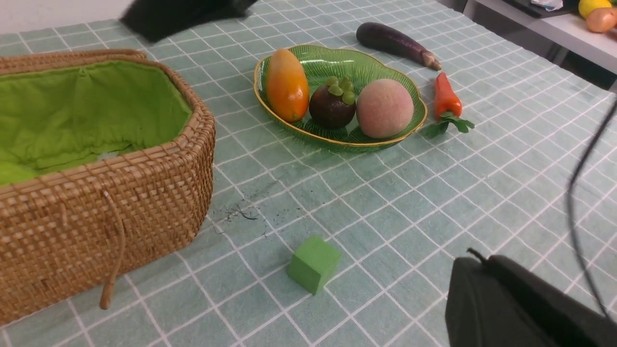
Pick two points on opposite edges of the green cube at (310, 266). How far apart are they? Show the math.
Actual size ≈ 5.1 cm
Edges: (298, 283), (329, 243)
Size in pixels = sqrt((329 - 298)^2 + (283 - 243)^2) = 51 px
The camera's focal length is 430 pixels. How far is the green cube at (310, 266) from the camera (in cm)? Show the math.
Distance from the camera = focal length * actual size / size in pixels = 430 * 5.1 / 51 = 43.0 cm
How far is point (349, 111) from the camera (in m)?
0.604
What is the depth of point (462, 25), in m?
1.080
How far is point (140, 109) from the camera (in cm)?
46.6
